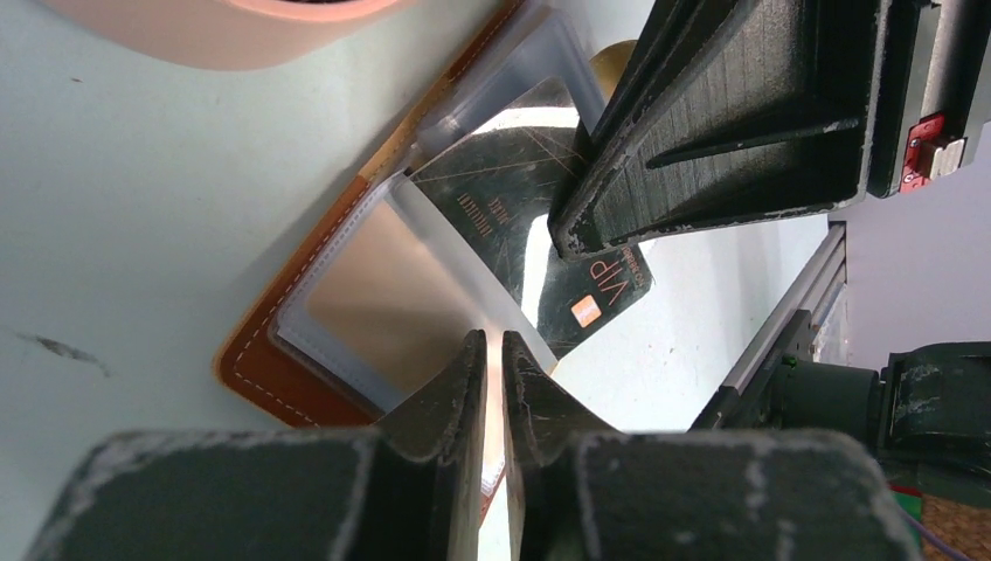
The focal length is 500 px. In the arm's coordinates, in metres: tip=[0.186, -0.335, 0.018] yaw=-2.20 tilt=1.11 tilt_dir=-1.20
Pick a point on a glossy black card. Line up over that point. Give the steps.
Glossy black card: pixel (500, 178)
Where the gripper would land: (462, 338)
Gap right in the image ≈ -0.003 m
Gap up in the image ≈ 0.047 m
Image right, in the arm's axes = (cos(yaw), sin(yaw)) = (cos(-2.20), sin(-2.20)) = (-0.589, -0.808)
Image up, in the arm's axes = (-sin(yaw), cos(yaw)) = (0.808, -0.589)
Move = gap right · image right + gap up · image up = -0.003 · (-0.589, -0.808) + 0.047 · (0.808, -0.589) = (0.040, -0.025) m
New position = tip + move = (0.186, -0.335) + (0.040, -0.025) = (0.226, -0.360) m
Distance to move = √(0.040² + (-0.025)²) = 0.047 m
Lined up already (within 0.02 m)? 0.047 ≥ 0.02, so no
